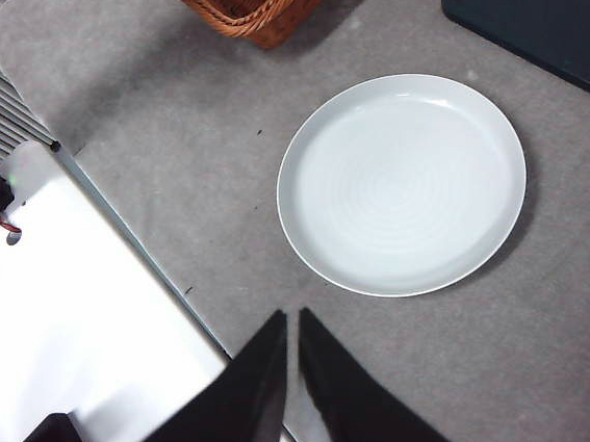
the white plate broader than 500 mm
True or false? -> False.
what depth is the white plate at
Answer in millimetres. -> About 370 mm.
